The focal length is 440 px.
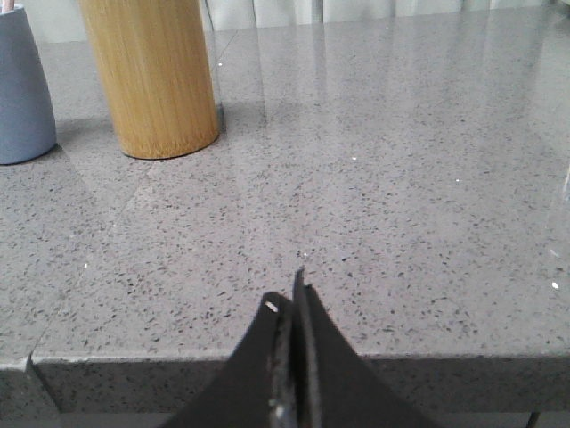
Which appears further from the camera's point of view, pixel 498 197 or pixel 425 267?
pixel 498 197

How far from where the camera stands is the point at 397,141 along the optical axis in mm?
327

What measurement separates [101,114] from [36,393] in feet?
0.986

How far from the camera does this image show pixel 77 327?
0.643ft

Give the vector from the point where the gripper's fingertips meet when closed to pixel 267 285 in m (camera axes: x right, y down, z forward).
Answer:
(-0.010, 0.007, 0.091)

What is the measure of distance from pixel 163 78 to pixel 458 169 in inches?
8.11

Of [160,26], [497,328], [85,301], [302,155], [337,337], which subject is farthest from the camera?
[302,155]

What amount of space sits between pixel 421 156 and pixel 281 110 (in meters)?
0.146

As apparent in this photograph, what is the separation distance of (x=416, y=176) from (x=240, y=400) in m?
0.238

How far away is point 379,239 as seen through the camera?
0.230m

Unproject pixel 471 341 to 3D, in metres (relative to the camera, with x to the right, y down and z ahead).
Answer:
(0.074, 0.054, 0.172)

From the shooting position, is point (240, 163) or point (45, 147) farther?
point (45, 147)

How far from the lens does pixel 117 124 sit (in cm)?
32.0

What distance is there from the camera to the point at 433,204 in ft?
0.830

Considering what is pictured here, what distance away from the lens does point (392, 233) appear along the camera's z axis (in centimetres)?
23.4

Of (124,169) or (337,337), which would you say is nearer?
(337,337)

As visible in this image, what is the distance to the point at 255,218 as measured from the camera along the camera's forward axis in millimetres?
256

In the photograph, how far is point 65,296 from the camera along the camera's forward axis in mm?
214

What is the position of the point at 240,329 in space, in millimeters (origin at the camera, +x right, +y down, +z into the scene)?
(-17, 53, 186)

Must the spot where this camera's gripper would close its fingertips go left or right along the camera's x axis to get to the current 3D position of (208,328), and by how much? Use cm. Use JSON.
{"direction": "left", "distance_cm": 3.4}

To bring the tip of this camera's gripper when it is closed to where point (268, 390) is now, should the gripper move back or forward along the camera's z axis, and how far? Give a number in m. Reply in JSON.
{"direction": "back", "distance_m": 0.045}

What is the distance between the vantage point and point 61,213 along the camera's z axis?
10.99 inches

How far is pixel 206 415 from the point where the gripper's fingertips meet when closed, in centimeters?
5.4

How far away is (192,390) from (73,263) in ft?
0.332

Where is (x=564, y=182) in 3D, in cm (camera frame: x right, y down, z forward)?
(16.6, -1.3, 26.1)

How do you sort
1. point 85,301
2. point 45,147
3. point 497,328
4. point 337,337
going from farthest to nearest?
point 45,147 > point 85,301 > point 497,328 > point 337,337

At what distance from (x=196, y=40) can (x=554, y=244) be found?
0.848ft
